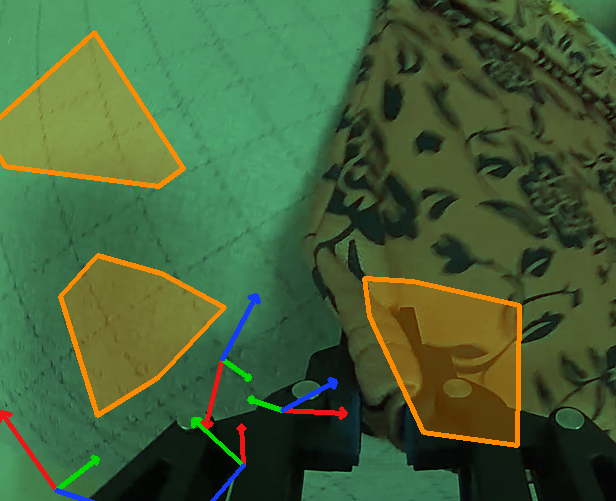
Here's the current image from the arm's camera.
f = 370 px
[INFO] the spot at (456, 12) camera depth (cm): 22.8
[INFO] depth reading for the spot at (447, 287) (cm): 14.2
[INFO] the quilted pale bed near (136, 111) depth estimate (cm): 14.5
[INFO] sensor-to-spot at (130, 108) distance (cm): 14.6
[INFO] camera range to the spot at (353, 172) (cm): 13.6
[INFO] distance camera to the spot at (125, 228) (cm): 12.9
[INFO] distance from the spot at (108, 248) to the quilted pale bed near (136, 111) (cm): 6.4
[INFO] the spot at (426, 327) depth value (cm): 13.3
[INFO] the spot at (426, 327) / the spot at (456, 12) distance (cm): 24.5
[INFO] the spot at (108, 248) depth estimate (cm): 12.5
